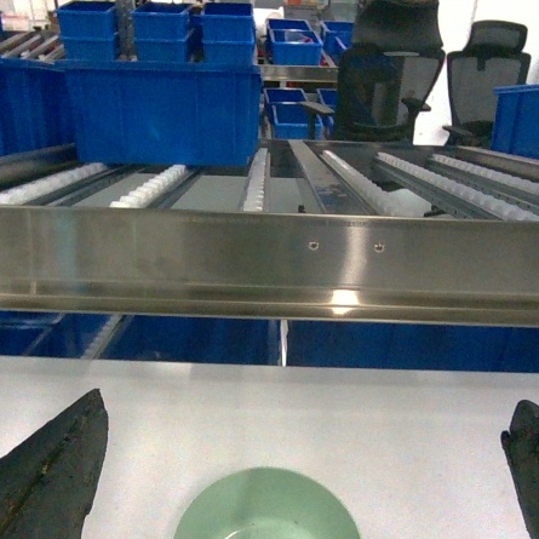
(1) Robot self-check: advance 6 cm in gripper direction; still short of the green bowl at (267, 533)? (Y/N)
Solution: Y
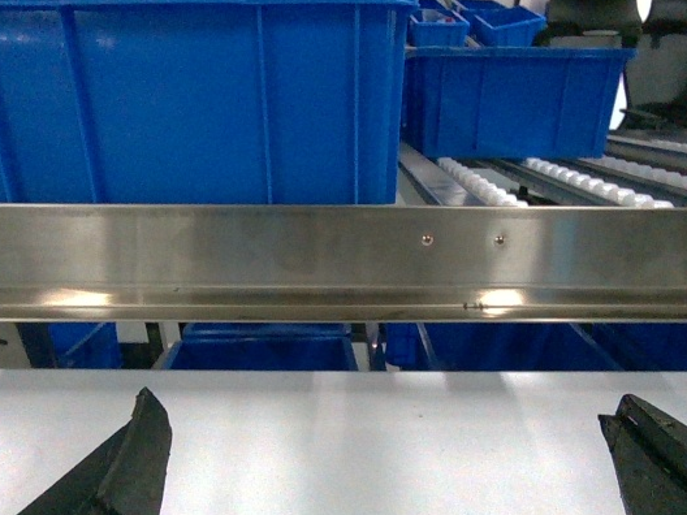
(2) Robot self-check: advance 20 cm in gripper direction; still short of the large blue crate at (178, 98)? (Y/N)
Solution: Y
